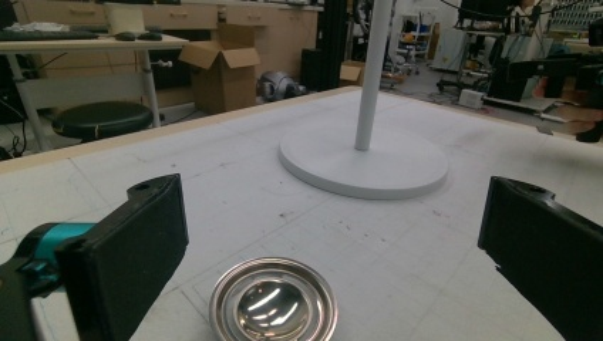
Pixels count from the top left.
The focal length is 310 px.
[request] What is the depth value of the spot at pixel (330, 60)?
[reply] Around 6.4 feet.
[request] Estimate, in the real 3D scene, the distance from the spot at pixel (330, 60) to the spot at pixel (103, 149).
[reply] Around 5.8 feet.
[request] Can you measure the spot at pixel (256, 88) to the spot at pixel (292, 74)?
[reply] Around 2.8 feet.
[request] Which is at less depth: the spot at pixel (140, 161) or the spot at pixel (77, 30)?
[reply] The spot at pixel (140, 161).
[request] In this picture, how far from the camera is the spot at pixel (292, 74)?
[reply] Around 11.0 feet.
[request] Please compute the straight-line distance between the spot at pixel (140, 161) and the spot at pixel (351, 131).
[reply] Around 0.9 feet.
